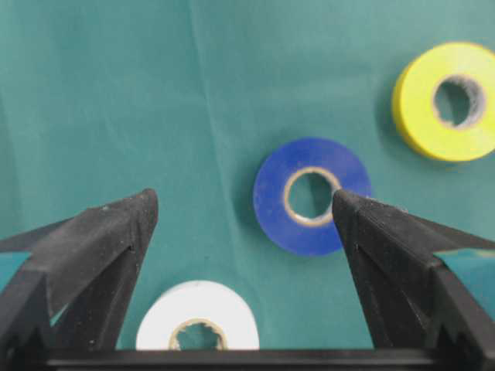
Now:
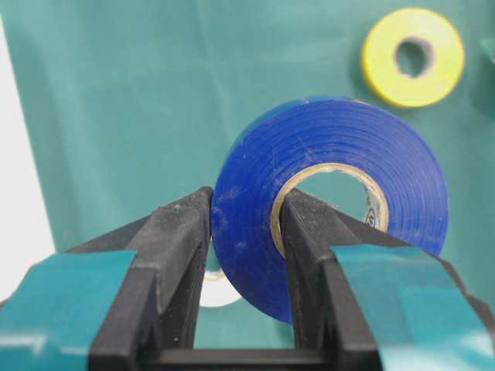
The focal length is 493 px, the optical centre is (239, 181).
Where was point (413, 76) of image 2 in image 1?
[455, 123]
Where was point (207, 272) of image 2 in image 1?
hidden
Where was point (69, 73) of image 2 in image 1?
[32, 106]
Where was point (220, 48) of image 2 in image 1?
[219, 82]
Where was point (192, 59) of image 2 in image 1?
[185, 94]
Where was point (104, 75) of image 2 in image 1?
[75, 111]
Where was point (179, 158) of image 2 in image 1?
[165, 216]
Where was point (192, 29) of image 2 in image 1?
[186, 59]
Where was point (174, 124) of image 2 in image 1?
[159, 173]
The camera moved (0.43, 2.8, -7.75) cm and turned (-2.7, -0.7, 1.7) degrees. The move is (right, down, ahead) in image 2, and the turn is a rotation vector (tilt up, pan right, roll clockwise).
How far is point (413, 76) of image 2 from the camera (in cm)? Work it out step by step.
In image 1: (455, 123)
Lens distortion: small
Without the rotation = (455, 123) rotated by (2.7, 0.7, -1.7) degrees = (462, 92)
Shift in x = 462 - 413 = 49 px
Pixels from centre = 462 - 239 = 223 px
Depth = (focal length * move right - pixels from centre * move ahead) / shift = (493 * 0.43 - 223 * (-7.75)) / 49 = (211.99 - (-1728.25)) / 49 = 1940.24 / 49 = 39.6 cm
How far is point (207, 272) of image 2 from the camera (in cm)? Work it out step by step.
In image 1: hidden, so can't triangulate
Depth by eye: about 40.0 cm
